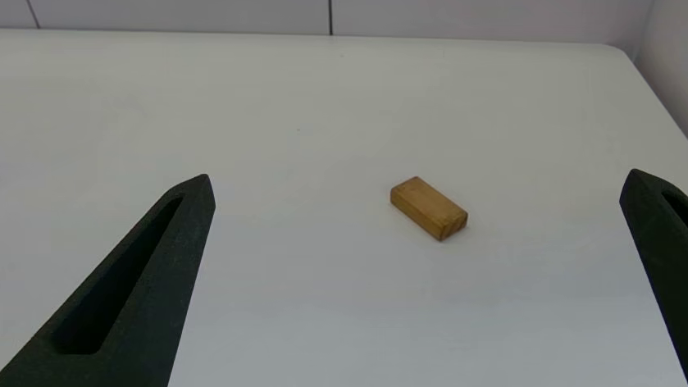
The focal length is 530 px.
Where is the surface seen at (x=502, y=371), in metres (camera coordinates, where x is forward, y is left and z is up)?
(0.335, -0.103, -0.116)

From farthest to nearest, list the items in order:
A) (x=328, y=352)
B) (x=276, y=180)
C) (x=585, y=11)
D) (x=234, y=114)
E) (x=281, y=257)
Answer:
(x=585, y=11)
(x=234, y=114)
(x=276, y=180)
(x=281, y=257)
(x=328, y=352)

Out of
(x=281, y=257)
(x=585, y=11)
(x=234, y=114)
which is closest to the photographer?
(x=281, y=257)

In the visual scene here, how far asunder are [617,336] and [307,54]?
1.648ft

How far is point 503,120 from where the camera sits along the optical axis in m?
0.568

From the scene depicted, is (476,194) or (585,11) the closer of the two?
(476,194)

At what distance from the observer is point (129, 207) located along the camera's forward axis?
0.467 m

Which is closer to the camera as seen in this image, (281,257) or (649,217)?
(649,217)

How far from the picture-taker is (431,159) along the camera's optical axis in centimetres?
51.4

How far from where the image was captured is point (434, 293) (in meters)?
0.387

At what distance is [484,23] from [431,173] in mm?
299

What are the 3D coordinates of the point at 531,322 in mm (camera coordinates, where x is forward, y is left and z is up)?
(364, -132, -91)

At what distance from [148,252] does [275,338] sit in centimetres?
27.5

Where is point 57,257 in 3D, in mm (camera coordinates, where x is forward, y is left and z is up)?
(423, 224, -50)

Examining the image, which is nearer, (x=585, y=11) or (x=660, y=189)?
(x=660, y=189)

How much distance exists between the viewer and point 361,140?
541mm

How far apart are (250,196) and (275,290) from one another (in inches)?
4.54

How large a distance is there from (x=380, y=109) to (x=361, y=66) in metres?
0.108

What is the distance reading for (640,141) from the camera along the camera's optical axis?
1.751 feet

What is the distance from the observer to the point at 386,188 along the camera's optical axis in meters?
0.482

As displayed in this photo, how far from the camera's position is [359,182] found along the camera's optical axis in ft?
1.606

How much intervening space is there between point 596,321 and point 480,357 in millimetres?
92

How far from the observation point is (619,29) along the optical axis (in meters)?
0.683
